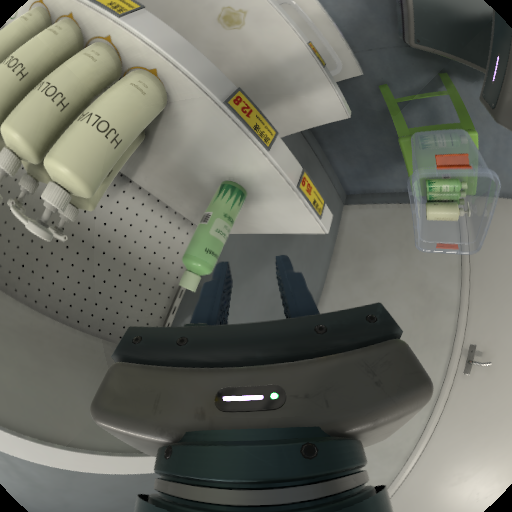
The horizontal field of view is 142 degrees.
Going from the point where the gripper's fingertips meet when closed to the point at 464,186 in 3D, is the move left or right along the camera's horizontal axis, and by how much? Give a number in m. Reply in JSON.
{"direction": "right", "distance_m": 0.712}

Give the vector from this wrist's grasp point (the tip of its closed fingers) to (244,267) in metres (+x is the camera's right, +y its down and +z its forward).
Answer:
(-0.041, 0.032, 0.604)

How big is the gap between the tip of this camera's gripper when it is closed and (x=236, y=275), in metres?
0.59

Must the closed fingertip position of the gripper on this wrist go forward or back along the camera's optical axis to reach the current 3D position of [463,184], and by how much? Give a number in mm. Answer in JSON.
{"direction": "forward", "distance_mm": 252}

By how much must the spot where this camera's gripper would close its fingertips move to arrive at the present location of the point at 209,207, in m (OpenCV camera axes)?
(-0.064, -0.079, 0.118)

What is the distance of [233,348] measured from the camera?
2.53 inches

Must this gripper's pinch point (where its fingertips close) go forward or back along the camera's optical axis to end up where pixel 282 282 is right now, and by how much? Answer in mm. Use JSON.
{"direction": "back", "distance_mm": 40}

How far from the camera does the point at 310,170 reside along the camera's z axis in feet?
3.50

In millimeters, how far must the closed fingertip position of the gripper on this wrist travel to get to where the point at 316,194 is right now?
190

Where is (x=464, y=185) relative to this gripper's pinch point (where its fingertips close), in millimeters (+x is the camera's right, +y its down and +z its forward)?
(711, -250, 250)

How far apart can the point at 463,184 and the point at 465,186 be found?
0.01m

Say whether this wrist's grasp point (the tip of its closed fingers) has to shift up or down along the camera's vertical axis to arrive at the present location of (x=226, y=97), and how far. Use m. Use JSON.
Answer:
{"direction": "up", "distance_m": 0.172}

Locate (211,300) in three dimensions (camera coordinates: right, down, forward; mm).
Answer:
(-25, 25, 112)

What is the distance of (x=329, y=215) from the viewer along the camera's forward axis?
330 millimetres

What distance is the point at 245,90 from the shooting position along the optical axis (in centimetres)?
46.6

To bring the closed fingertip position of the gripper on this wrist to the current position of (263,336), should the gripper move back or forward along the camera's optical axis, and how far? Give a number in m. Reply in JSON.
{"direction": "back", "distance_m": 0.095}

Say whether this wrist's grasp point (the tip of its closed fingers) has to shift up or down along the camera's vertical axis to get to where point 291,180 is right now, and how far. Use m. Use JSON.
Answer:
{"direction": "up", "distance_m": 0.107}
